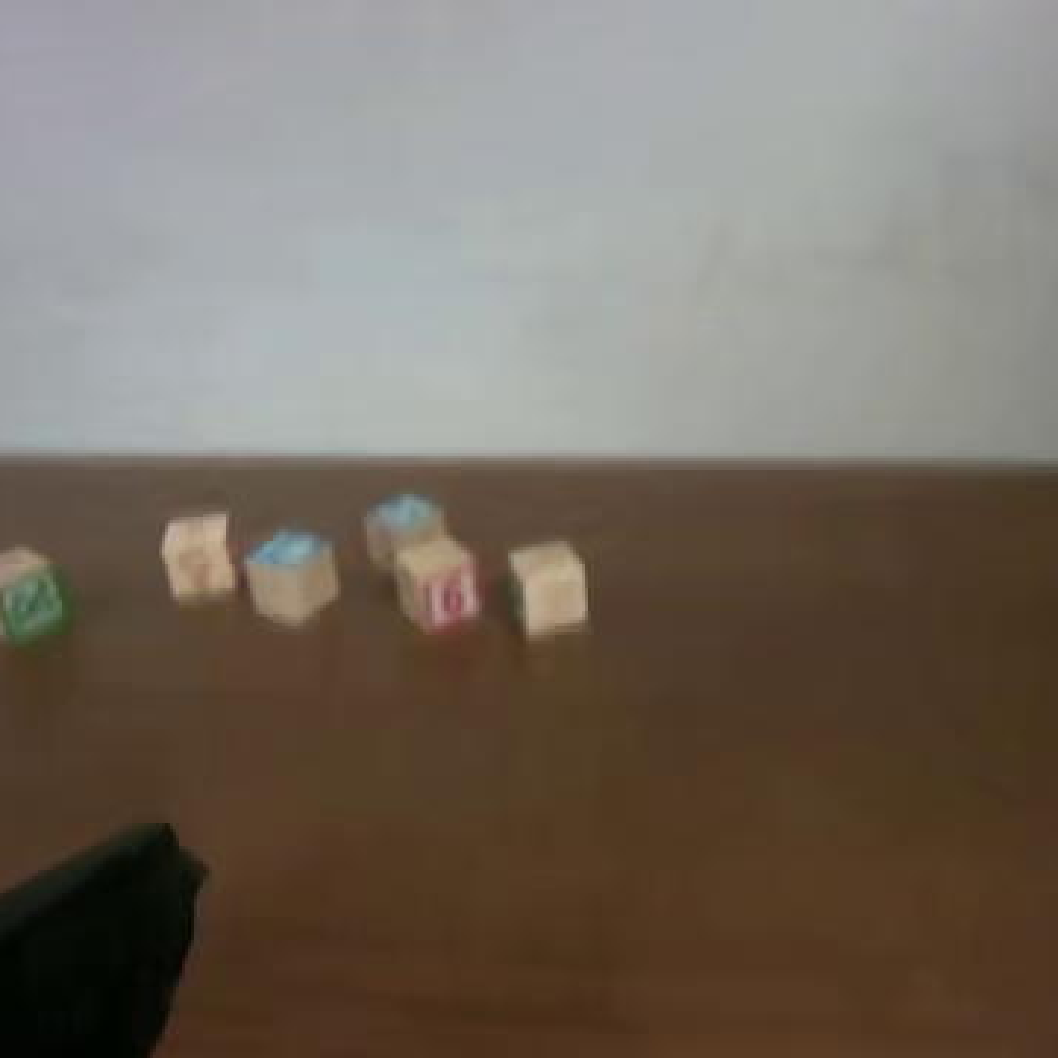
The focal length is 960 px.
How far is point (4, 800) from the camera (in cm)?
35.6
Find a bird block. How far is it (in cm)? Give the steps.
Pixel: (436, 571)
Opposite edges: (427, 545), (450, 624)
Size in pixels = √((450 − 427)² + (624 − 545)²) = 82 px
Physical size ≈ 4.0 cm
Depth = focal length × physical size / size in pixels = 960 × 4.0 / 82 = 46.8 cm
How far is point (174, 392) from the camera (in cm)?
63.1
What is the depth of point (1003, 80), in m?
0.526
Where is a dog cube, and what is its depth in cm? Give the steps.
Pixel: (13, 586)
Opposite edges: (0, 553), (33, 637)
Size in pixels = √((33 − 0)² + (637 − 553)²) = 90 px
Physical size ≈ 4.4 cm
Depth = focal length × physical size / size in pixels = 960 × 4.4 / 90 = 46.9 cm
